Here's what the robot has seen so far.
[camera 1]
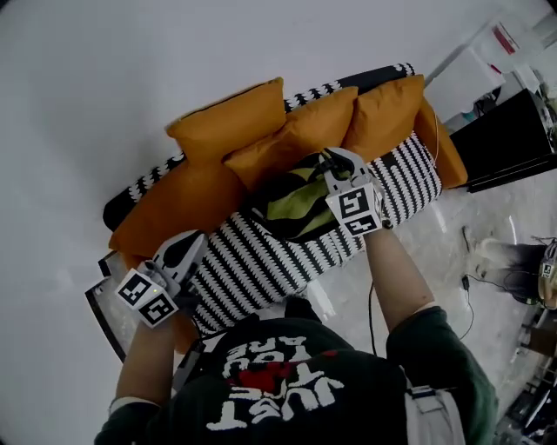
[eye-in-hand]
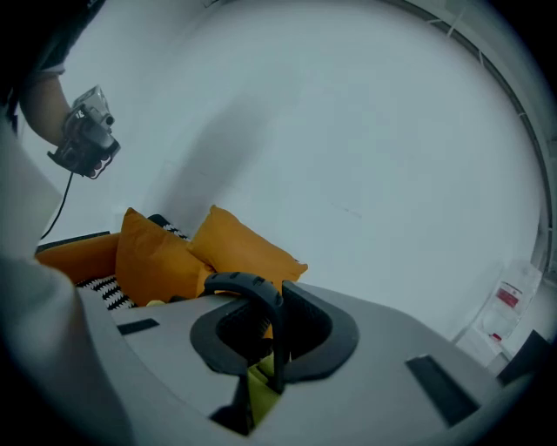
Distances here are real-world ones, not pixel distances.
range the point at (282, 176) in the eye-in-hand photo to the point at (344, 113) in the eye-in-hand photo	0.290 m
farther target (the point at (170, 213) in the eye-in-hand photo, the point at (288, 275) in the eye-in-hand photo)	the point at (170, 213) in the eye-in-hand photo
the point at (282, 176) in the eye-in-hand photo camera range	0.395 m
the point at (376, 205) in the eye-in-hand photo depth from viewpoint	0.347 m
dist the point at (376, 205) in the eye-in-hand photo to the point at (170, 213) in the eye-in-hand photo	0.840 m
